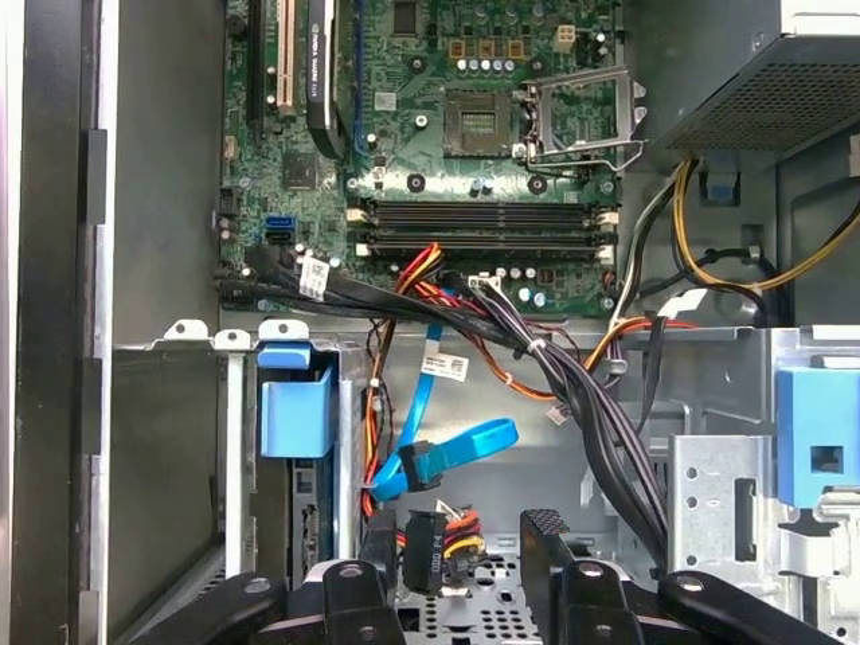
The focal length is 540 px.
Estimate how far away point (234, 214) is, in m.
0.32
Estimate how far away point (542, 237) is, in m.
0.32
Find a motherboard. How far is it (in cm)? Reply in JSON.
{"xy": [398, 126], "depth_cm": 33.0}
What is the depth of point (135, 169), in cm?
20.9
